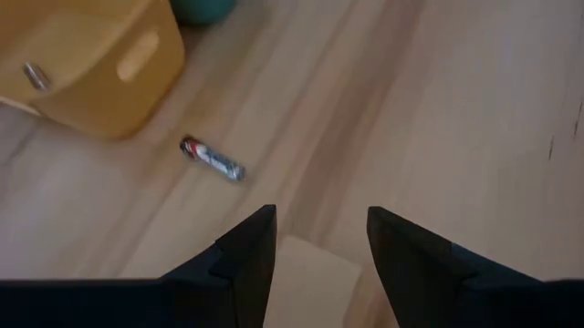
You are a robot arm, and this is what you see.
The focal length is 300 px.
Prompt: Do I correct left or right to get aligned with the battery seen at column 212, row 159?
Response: Left

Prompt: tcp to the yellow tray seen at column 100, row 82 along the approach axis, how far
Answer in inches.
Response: 2.2 in

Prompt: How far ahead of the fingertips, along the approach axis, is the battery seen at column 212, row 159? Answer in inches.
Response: 2.6 in

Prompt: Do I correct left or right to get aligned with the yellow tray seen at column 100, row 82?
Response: Left

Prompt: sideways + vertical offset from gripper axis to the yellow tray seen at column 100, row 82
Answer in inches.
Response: Left 4.2 in; up 1.8 in

